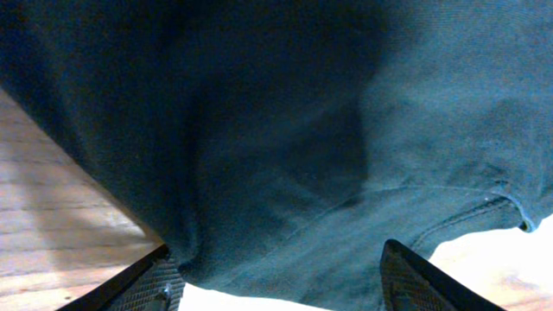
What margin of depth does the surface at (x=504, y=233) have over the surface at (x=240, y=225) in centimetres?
6.6cm.
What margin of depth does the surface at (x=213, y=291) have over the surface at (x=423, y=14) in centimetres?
2.3cm.
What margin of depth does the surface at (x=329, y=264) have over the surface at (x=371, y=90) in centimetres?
3.0cm.
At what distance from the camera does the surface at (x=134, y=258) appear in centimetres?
9.2cm.
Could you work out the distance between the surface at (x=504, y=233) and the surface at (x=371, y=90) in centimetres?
14.0cm.
